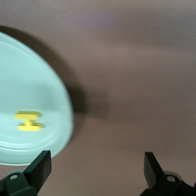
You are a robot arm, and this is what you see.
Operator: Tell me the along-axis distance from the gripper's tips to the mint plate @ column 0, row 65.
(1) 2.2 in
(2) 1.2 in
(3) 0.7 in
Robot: 2
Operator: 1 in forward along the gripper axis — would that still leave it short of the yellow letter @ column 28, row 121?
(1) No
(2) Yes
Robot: 2
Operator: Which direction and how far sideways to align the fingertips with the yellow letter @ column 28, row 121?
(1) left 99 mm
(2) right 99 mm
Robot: 1
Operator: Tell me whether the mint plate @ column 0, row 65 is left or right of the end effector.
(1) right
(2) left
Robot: 2
